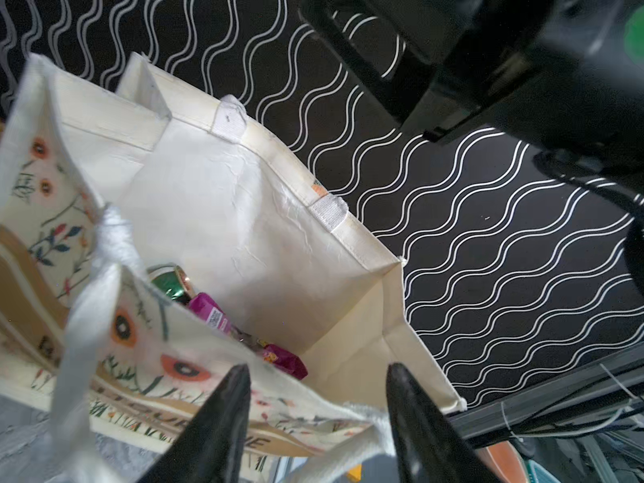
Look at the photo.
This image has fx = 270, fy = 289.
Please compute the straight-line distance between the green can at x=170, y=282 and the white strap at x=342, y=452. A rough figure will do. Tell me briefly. The distance is about 295 millimetres.
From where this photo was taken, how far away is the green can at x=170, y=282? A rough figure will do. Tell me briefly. 349 millimetres.
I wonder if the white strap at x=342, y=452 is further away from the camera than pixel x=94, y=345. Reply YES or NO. YES
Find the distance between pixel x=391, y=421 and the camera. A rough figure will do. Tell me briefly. Looks like 95 millimetres.
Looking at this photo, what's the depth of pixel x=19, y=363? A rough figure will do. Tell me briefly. Maybe 266 millimetres.
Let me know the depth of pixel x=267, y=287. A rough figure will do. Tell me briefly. It's roughly 377 millimetres from the lens.
